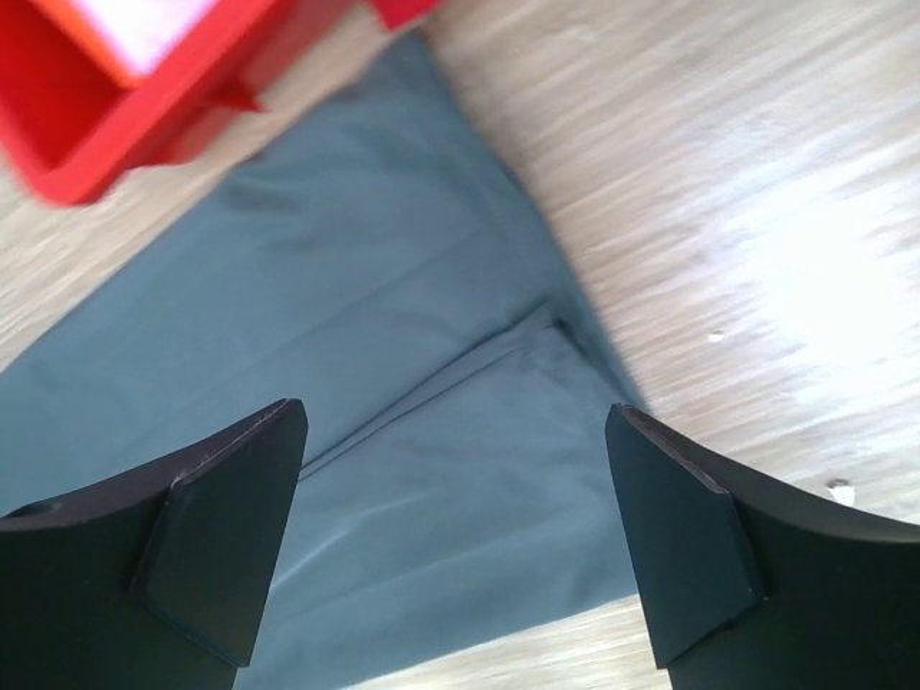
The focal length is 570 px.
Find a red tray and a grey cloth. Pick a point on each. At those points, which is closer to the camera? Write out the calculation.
Red tray: at (75, 130), depth ≈ 23.0 cm
Grey cloth: at (368, 273), depth ≈ 27.7 cm
Compare the depths: 23.0 < 27.7
Closer to the camera: red tray
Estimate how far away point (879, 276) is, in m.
0.220
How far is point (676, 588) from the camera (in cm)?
10.0
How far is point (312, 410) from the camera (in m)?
0.307
